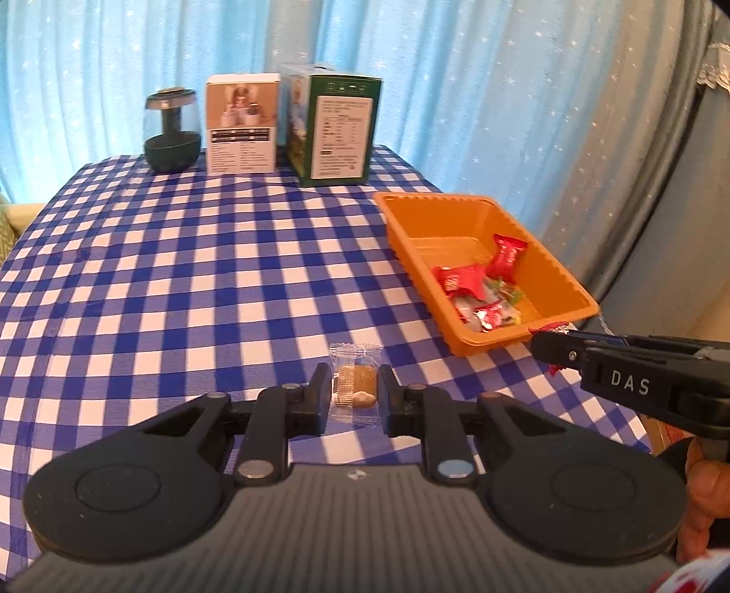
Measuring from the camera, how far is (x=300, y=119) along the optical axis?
51.9cm

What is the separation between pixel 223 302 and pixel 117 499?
0.327 metres

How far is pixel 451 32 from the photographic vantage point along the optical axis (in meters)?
0.674

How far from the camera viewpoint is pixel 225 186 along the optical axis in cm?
54.7

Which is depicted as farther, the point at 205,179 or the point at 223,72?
the point at 223,72

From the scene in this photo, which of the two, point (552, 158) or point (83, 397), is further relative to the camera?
point (552, 158)

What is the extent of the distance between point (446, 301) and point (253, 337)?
7.47 inches

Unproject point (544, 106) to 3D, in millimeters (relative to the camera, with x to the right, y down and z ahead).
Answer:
(542, -525, 765)

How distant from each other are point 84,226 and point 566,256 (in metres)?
1.417

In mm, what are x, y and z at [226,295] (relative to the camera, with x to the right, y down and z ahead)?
(-143, 8, 359)

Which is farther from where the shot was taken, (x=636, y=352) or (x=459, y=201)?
(x=459, y=201)

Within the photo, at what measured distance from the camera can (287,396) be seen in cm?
9.5

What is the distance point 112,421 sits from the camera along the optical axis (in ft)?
0.734

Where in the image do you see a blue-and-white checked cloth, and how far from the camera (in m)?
(183,283), 0.362 m

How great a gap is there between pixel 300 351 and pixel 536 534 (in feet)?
0.967

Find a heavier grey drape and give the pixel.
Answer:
[684, 213]

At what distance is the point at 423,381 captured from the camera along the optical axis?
312 mm

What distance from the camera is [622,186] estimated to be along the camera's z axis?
0.847m

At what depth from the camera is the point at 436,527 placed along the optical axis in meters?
0.044
